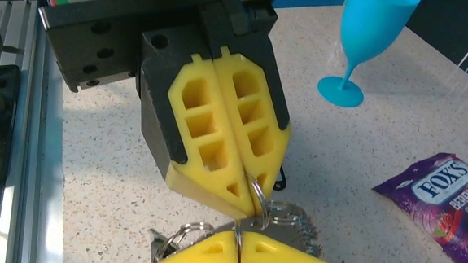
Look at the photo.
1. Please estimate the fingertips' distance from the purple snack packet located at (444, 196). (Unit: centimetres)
around 35.4 centimetres
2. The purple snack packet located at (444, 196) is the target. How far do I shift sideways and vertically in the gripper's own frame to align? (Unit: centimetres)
23.3 centimetres right, 15.1 centimetres down
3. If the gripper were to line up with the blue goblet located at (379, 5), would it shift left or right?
right
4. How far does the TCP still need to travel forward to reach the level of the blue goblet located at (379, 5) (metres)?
around 0.325 metres
